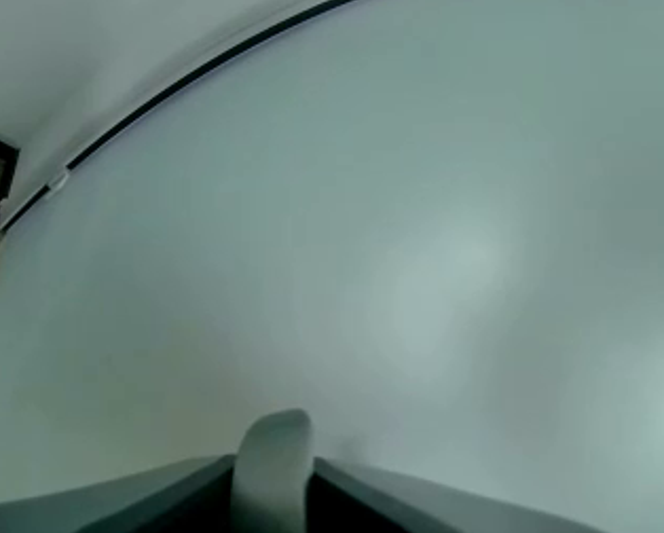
(1) Depth of the door at 544,237 from the viewer?
Solution: 326 mm.
(2) camera to the point at 417,77 distance pls
Solution: 415 mm.
(3) Which is the more faraway one, the point at 550,182 or the point at 75,396?
Solution: The point at 75,396.
(4) The point at 278,115 and the point at 417,77: distance?
Solution: 202 mm.
